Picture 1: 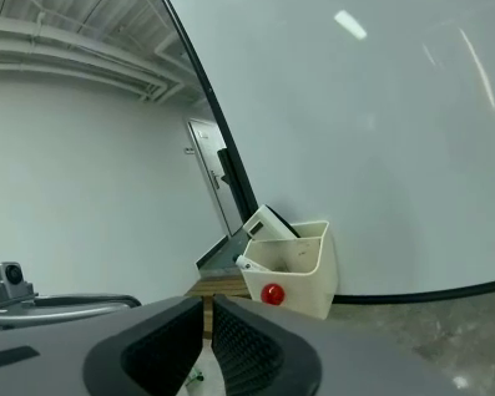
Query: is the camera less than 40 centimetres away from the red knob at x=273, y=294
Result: yes
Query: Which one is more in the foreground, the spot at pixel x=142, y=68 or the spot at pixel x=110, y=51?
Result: the spot at pixel x=110, y=51
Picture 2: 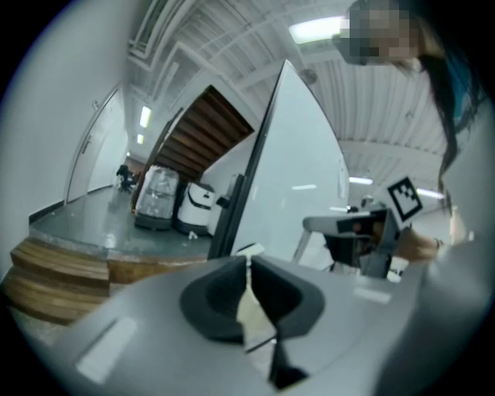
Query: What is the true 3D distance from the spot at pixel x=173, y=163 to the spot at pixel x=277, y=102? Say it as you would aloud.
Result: three hundred seven centimetres
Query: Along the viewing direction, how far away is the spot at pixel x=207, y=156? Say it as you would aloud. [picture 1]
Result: two hundred ninety-five centimetres
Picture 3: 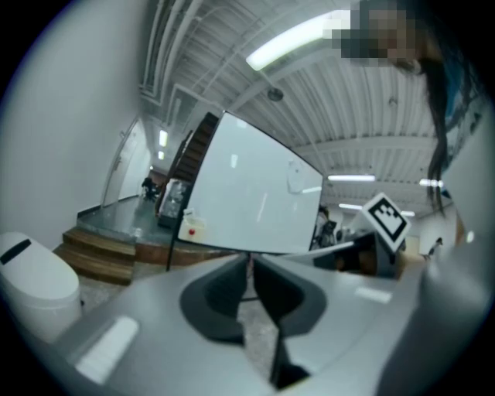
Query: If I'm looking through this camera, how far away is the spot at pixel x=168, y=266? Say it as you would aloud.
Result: fifty-five centimetres
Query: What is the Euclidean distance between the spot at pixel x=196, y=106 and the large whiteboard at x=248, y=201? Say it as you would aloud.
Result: two hundred thirty-one centimetres
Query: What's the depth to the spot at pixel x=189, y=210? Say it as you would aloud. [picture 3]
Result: fifty-eight centimetres
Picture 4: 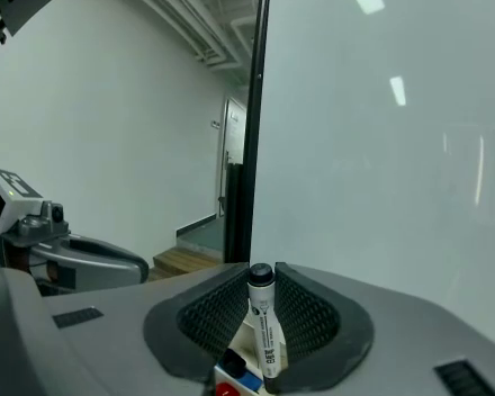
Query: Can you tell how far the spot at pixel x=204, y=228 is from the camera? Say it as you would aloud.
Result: two hundred twenty-eight centimetres
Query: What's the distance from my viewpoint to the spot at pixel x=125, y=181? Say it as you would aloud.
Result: one hundred twenty-nine centimetres
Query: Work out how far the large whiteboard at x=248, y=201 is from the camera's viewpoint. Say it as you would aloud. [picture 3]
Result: seventy-eight centimetres
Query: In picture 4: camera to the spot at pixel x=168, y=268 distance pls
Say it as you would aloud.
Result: one hundred fifty-six centimetres
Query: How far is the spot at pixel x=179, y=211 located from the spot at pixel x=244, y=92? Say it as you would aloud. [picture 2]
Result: two hundred forty-six centimetres
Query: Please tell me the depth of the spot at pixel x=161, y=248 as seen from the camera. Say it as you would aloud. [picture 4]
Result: one hundred seventy-four centimetres
